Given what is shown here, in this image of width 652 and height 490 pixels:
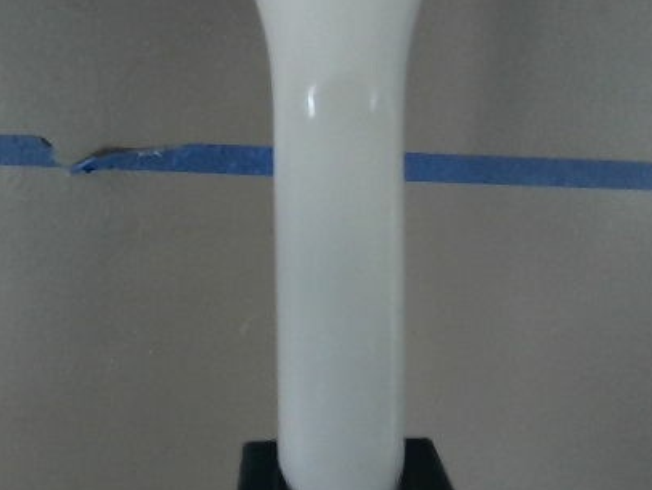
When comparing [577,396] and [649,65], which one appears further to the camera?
[577,396]

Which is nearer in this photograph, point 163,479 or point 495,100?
point 495,100

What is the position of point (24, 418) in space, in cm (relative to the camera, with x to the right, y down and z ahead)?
(-11.1, 6.4, 27.2)

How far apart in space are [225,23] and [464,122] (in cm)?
7.6

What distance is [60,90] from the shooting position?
207 millimetres

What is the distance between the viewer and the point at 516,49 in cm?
21.2

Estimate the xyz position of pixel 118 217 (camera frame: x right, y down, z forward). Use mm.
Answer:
(-65, -9, 230)

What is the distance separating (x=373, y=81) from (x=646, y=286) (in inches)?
6.45

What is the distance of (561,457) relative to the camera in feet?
1.006

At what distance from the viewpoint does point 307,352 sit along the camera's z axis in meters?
0.147

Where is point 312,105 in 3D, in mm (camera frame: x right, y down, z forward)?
(-3, -27, 141)

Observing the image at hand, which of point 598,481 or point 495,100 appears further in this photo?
point 598,481

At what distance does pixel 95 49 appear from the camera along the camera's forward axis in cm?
20.1

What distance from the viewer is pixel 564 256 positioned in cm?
25.3

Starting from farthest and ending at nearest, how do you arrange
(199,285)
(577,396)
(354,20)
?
(577,396)
(199,285)
(354,20)

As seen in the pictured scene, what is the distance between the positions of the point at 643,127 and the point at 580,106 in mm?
22

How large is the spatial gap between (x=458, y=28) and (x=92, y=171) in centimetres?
11.5

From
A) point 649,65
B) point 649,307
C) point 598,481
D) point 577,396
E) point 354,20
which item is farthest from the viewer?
point 598,481

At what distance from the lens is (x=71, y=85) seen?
0.206m

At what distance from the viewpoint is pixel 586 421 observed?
29.7 cm

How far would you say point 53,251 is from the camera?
0.235 m

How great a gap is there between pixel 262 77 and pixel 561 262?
11.9 centimetres

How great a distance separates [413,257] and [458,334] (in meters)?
0.038
